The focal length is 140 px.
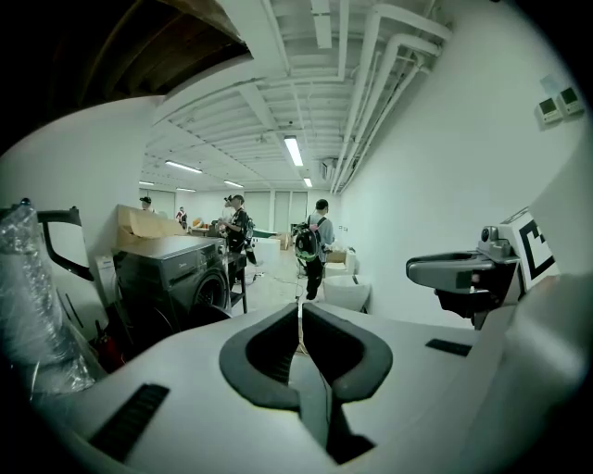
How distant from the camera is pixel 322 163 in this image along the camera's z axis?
10.684ft

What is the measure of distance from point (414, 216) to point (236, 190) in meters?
4.955

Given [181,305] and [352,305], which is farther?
[352,305]

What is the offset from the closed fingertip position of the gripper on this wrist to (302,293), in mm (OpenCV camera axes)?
(80, 979, 2294)

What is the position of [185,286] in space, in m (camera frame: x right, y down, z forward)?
(-0.536, 0.240, 0.546)

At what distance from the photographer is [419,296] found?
2.761ft

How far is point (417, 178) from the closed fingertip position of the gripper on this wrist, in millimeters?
1460

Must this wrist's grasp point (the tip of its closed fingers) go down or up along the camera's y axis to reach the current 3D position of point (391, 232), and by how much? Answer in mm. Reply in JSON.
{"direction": "up", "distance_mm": 97}

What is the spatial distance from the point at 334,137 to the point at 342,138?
14.0 cm

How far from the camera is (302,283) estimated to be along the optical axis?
2.801 m

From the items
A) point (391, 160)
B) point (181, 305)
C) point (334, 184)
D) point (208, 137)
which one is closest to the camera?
point (181, 305)

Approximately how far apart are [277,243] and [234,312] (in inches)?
102.61

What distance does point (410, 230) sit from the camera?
1073 mm

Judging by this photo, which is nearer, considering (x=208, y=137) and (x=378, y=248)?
(x=378, y=248)

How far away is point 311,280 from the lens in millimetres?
2108

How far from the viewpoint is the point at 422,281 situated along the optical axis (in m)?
0.120

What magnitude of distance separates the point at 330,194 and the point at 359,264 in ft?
9.272

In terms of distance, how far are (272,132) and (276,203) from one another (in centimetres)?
284.9

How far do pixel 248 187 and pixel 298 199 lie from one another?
183.0 centimetres

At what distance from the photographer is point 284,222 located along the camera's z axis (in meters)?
4.717

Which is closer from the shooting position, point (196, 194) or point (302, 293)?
point (302, 293)

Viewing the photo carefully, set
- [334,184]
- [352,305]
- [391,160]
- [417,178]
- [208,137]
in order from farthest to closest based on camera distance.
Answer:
[334,184], [208,137], [352,305], [391,160], [417,178]

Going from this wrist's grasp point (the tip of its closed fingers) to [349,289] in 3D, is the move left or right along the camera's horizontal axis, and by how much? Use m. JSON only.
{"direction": "right", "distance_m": 0.674}

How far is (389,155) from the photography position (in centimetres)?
145.9

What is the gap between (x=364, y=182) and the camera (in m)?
2.548

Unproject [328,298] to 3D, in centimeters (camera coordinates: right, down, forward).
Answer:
(44.2, 89.2, 188.7)

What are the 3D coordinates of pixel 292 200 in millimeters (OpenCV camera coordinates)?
(-179, -1228, 4645)
